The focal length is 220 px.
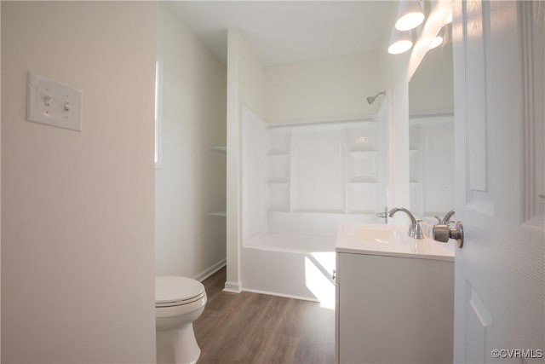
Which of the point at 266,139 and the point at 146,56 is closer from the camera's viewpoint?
the point at 146,56

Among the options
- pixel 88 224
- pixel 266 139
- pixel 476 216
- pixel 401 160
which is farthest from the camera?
pixel 266 139

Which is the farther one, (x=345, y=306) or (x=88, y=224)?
(x=345, y=306)

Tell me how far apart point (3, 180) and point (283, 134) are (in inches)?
117

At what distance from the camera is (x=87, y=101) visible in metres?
0.63

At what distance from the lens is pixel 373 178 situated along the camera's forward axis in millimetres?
2920

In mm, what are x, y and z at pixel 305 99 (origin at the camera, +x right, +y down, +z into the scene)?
(472, -1190, 3180)

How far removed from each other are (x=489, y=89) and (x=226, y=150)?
8.06 feet

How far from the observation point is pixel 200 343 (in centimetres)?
152

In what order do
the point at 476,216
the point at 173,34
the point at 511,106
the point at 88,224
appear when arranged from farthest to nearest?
the point at 173,34 → the point at 88,224 → the point at 476,216 → the point at 511,106

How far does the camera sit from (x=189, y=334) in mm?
1393

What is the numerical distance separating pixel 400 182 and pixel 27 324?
7.09 ft

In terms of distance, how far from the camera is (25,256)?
51 centimetres

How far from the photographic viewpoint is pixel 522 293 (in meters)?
0.32

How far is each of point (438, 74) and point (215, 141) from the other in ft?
8.03

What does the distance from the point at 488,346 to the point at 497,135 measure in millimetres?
416

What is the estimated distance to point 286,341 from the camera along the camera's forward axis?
1.53 metres

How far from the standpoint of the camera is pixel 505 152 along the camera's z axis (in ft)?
1.24

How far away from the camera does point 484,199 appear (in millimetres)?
477

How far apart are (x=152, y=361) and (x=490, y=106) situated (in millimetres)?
1305

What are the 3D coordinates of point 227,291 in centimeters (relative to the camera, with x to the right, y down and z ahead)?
(-47, 115, 231)

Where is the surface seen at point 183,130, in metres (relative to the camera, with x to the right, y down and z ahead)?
(-0.96, -0.55, 2.37)

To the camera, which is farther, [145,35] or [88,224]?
[145,35]
